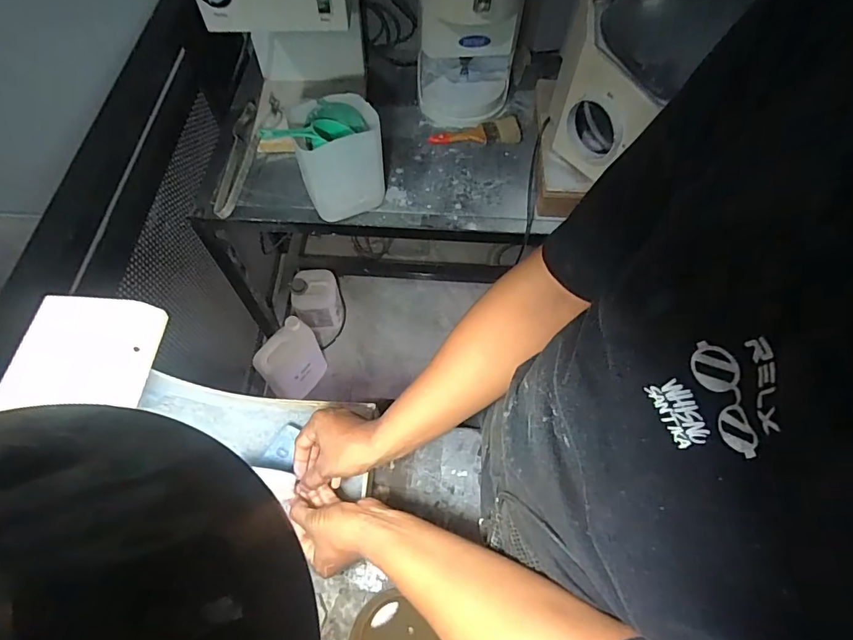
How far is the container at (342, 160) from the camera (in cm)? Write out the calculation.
Edges: (339, 94), (339, 222)
Actual span ≈ 24.7 cm
Span in pixels = 222 - 94 = 128 px
Focal length ≈ 460 px
Depth = focal length * actual span / span in pixels = 460 * 24.7 / 128 = 88.8 cm
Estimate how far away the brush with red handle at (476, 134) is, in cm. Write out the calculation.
Edges: (428, 137), (522, 135)
Actual span ≈ 21.0 cm
Span in pixels = sqrt((522 - 428)^2 + (137 - 135)^2) = 94 px
Depth = focal length * actual span / span in pixels = 460 * 21.0 / 94 = 102.8 cm
